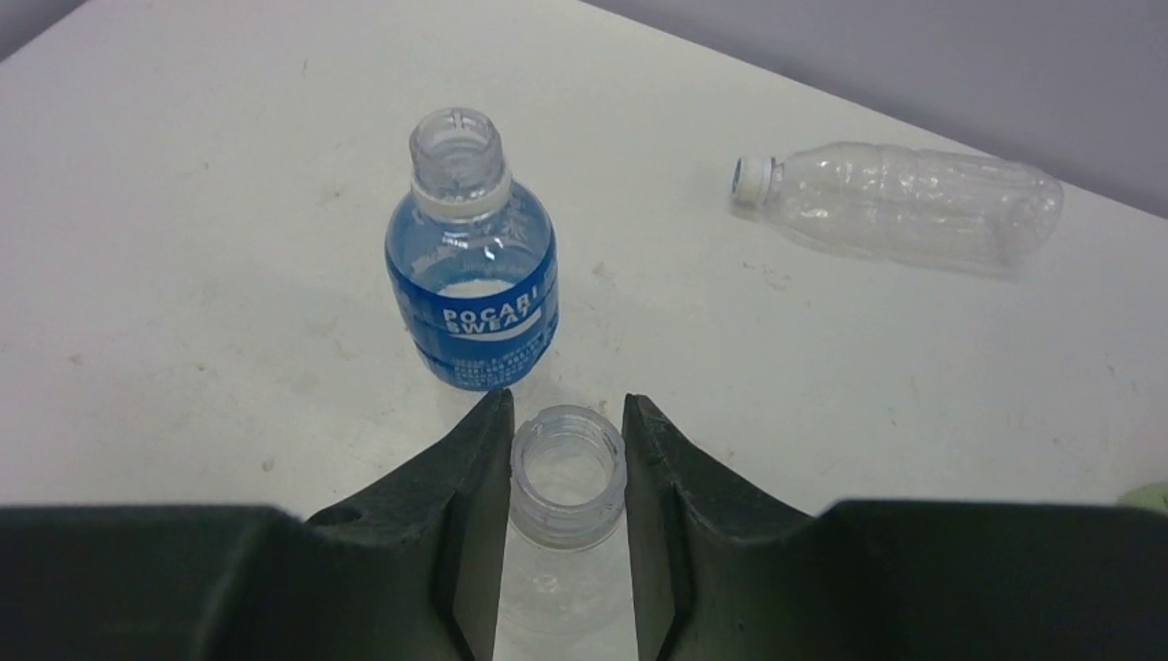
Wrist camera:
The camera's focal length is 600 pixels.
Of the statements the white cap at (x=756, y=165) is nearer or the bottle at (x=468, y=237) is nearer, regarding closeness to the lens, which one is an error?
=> the white cap is nearer
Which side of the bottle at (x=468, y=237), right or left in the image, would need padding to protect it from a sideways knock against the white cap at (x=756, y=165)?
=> right
